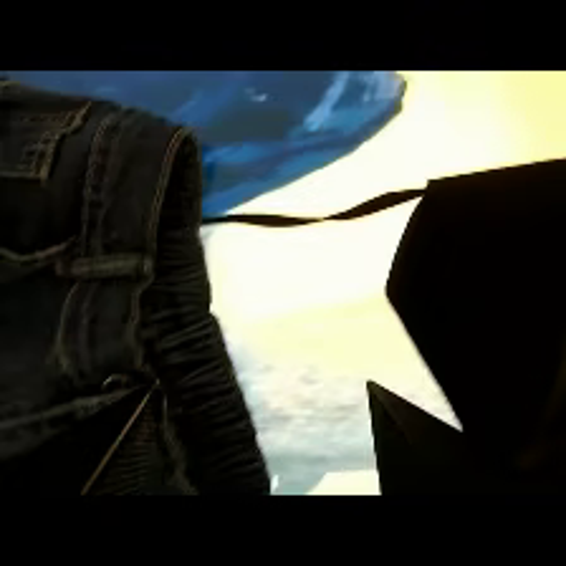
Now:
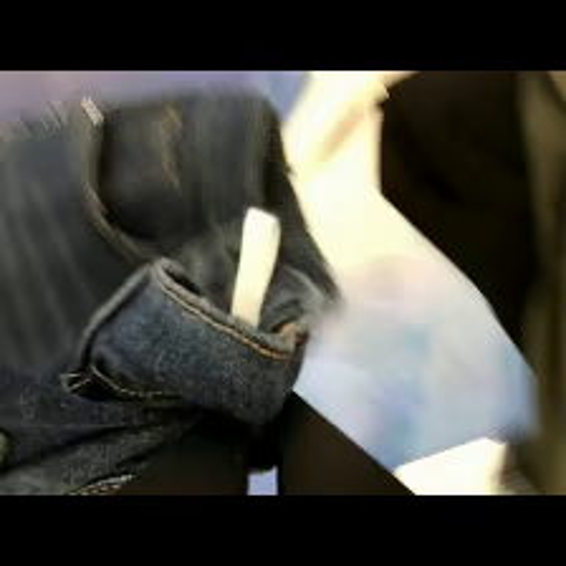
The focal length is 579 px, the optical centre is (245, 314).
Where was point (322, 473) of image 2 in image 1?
on the gripper
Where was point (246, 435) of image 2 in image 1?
on the gripper
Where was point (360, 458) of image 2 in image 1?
on the gripper
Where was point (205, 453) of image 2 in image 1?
on the gripper
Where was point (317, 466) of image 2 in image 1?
on the gripper
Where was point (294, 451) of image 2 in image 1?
on the gripper
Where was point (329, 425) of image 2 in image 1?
on the gripper
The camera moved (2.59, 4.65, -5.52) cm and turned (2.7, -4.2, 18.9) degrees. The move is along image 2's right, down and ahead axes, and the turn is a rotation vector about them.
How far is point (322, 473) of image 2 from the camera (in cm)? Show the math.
Same point in image 1: it moves with the camera, so can't triangulate
Estimated depth ≈ 10.8 cm
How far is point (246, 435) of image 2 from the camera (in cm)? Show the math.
Same point in image 1: it moves with the camera, so can't triangulate
Estimated depth ≈ 12.8 cm
